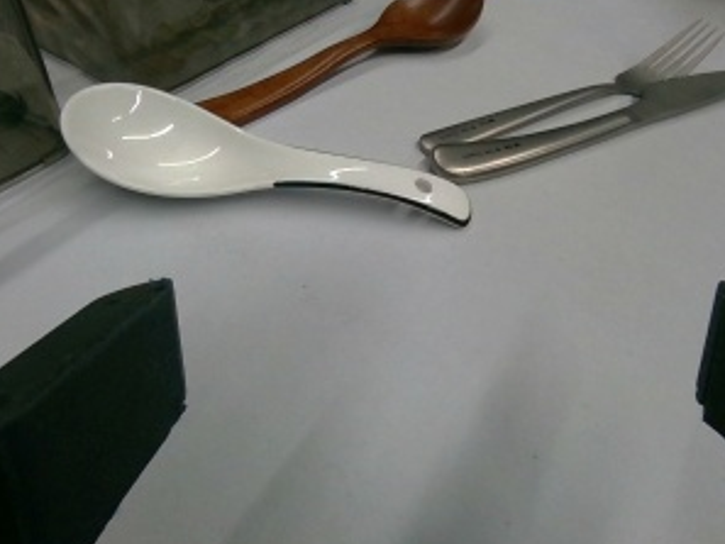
<question>Which of pixel x=530, y=25 and the white spoon seen at x=242, y=159 is the camera farther from?
A: pixel x=530, y=25
B: the white spoon seen at x=242, y=159</question>
<answer>A</answer>
<question>Give the 3D distance separating the white spoon seen at x=242, y=159 and pixel x=372, y=376.
A: 16 centimetres
B: 9 centimetres
C: 28 centimetres</question>
<answer>B</answer>
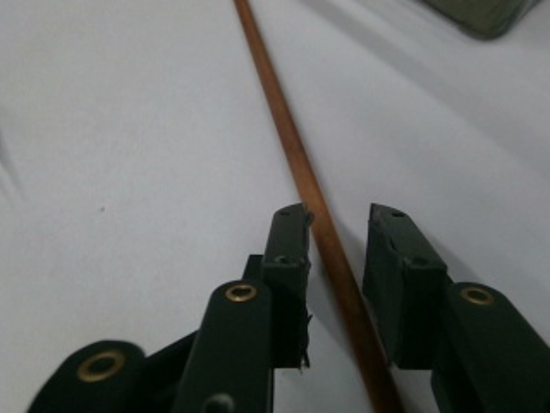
<question>Which of pixel x=172, y=78 and the chopstick seen at x=298, y=162 is the camera farther from?
A: pixel x=172, y=78
B: the chopstick seen at x=298, y=162</question>
<answer>A</answer>
<question>Give the 3D distance separating the chopstick seen at x=298, y=162 and pixel x=433, y=312.
A: 3 centimetres
B: 7 centimetres
C: 15 centimetres</question>
<answer>B</answer>
